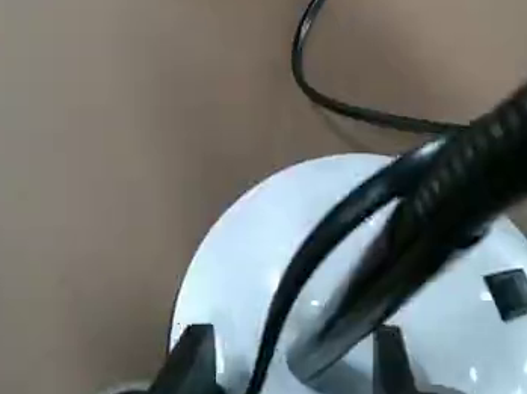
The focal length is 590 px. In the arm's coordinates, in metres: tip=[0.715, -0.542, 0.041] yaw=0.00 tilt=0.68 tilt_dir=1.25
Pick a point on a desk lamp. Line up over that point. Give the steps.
Desk lamp: at (385, 307)
Spot straight below the gripper: (296, 353)
Gap right in the picture ≈ 0.004 m
Gap up in the picture ≈ -0.005 m (measured in the arm's xy plane; from this camera angle, the point appears above the landing spot)
Picture right, in the arm's axes = (cos(yaw), sin(yaw)) = (cos(0.00), sin(0.00)) = (1.000, 0.000)
Picture up, in the arm's axes = (-sin(yaw), cos(yaw)) = (0.000, 1.000)
Move = gap right × picture right + gap up × picture up = 0.004 × (1.000, 0.000) + (-0.005) × (0.000, 1.000) = (0.004, -0.005) m
New position = tip + move = (0.715, -0.542) + (0.004, -0.005) = (0.719, -0.547) m
Distance to move = √(0.004² + (-0.005)²) = 0.006 m
Lined up already (within 0.02 m)? 0.006 < 0.02, so yes
